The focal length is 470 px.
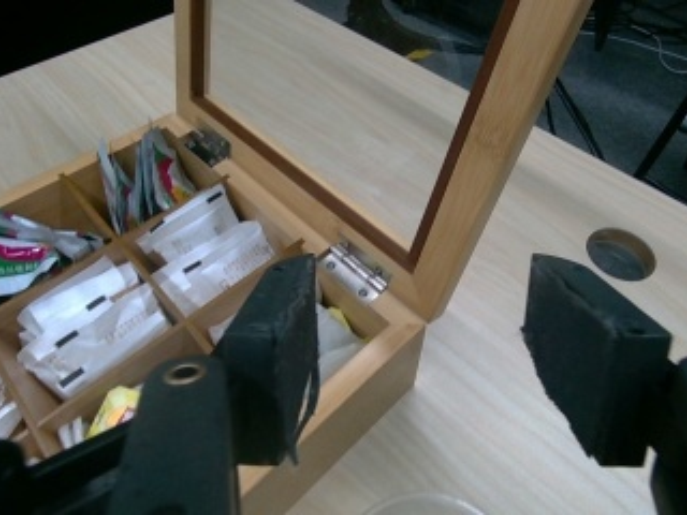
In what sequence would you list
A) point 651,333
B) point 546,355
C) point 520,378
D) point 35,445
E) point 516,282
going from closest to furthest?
point 651,333, point 546,355, point 35,445, point 520,378, point 516,282

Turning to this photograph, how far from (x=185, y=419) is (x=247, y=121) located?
24.7 centimetres

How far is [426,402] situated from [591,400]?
20.9 cm

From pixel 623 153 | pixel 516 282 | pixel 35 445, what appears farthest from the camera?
pixel 623 153

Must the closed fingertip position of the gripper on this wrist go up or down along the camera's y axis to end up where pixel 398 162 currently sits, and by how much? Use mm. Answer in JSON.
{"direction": "up", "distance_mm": 51}

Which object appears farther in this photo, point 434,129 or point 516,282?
point 516,282

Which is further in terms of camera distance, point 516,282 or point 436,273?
point 516,282

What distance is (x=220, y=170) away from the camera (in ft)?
0.942

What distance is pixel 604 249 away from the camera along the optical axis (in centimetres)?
33.4

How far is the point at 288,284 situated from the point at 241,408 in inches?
0.94

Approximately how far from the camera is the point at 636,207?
14.02 inches

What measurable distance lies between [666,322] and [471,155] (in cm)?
22.1

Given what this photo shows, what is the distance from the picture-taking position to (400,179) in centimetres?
21.6

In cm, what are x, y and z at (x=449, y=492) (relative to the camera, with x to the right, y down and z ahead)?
(5.6, 12.3, 23.9)

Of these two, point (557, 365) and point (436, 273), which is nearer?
point (557, 365)

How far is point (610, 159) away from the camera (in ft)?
4.216

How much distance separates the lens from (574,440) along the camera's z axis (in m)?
0.251

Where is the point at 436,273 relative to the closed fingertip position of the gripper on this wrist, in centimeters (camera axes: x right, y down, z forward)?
(2.4, 0.1, 9.6)

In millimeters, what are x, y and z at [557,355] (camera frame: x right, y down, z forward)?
(39, 18, 83)

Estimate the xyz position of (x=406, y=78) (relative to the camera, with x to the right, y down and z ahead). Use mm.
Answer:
(28, -79, 203)

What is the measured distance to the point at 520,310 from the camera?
12.01 inches

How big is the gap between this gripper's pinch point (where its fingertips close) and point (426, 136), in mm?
110

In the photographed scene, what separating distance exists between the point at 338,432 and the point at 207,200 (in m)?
0.148

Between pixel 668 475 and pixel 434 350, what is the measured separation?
0.230m

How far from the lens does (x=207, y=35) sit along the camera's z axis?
28.1 cm

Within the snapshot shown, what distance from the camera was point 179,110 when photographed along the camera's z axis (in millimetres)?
322

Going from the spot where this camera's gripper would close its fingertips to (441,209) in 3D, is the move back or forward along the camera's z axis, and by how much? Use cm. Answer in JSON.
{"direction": "forward", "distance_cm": 8.2}
